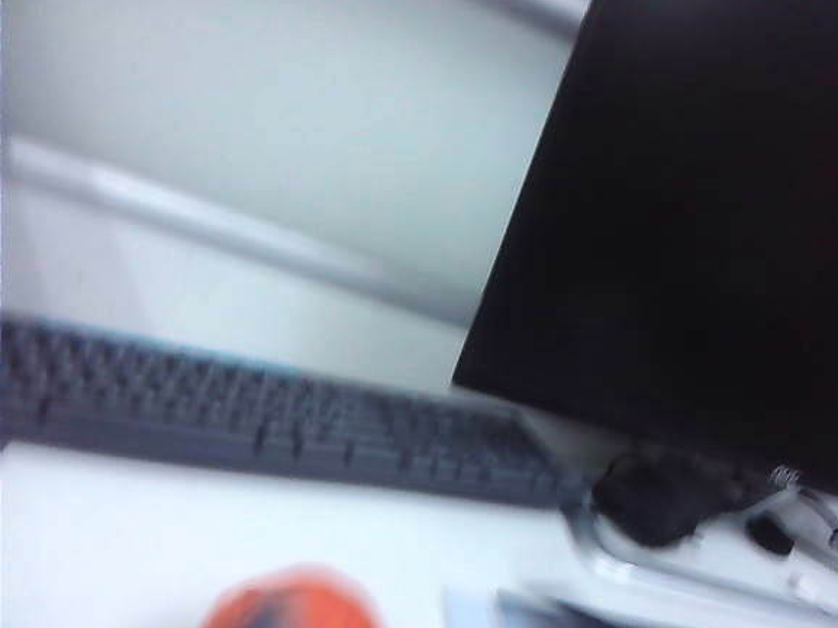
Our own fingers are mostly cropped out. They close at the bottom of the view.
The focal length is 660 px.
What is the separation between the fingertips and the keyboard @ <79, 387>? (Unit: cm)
I'd put it at 38.4 centimetres.
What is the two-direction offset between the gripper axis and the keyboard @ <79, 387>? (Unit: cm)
It's 23.4 centimetres left and 13.9 centimetres down in the gripper's frame.
